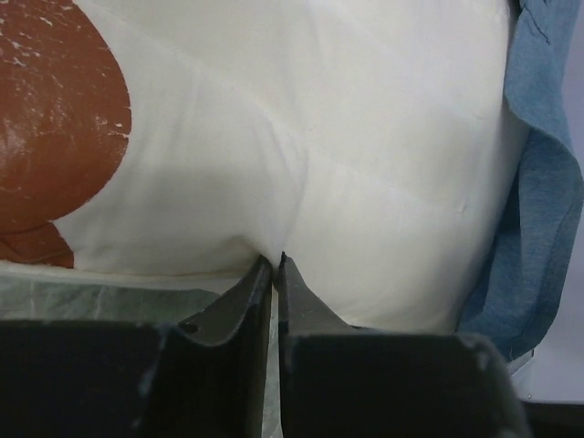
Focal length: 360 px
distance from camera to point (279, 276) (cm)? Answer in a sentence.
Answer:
Seen from the camera, point (279, 276) lies at a depth of 13.6 centimeters.
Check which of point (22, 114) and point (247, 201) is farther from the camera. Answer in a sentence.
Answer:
Of point (22, 114) and point (247, 201), the one farther from the camera is point (247, 201).
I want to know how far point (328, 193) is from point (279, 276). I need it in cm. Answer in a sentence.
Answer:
Point (328, 193) and point (279, 276) are 6.4 centimeters apart.
